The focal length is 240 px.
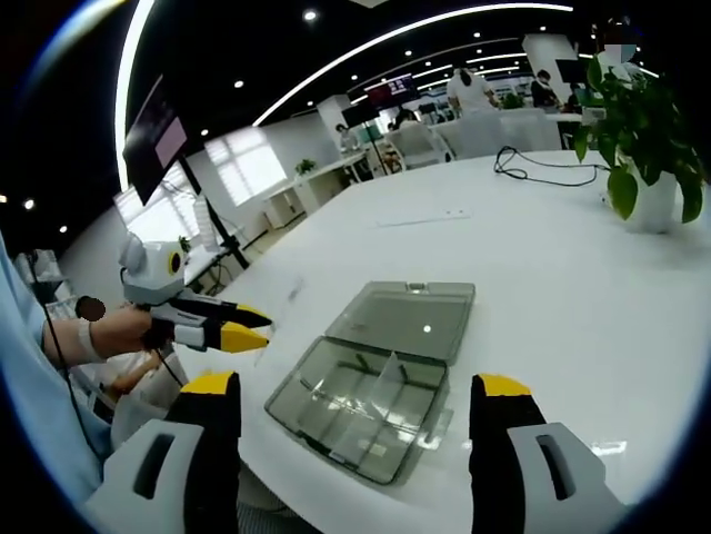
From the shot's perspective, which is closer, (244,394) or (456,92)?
(244,394)

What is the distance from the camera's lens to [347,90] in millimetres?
4562

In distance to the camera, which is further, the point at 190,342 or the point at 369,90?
the point at 369,90

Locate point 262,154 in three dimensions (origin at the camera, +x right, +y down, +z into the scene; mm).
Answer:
(-2155, -2721, 4635)

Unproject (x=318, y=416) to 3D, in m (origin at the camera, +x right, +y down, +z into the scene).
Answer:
(-0.043, 0.164, 0.230)

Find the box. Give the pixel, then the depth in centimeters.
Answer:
(323, 421), 22.2 centimeters

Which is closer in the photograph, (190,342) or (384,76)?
(190,342)

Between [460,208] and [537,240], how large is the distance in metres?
0.234

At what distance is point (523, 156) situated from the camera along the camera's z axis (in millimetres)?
662

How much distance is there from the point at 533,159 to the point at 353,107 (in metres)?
3.267

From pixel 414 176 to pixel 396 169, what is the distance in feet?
10.609

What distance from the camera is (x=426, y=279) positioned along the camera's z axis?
35.7cm

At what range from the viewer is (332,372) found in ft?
0.918

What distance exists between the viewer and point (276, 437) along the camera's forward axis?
0.719ft

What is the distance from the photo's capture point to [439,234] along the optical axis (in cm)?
45.4

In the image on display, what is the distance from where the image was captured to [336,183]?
3958mm

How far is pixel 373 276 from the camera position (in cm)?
42.5

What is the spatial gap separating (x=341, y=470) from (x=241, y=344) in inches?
6.23
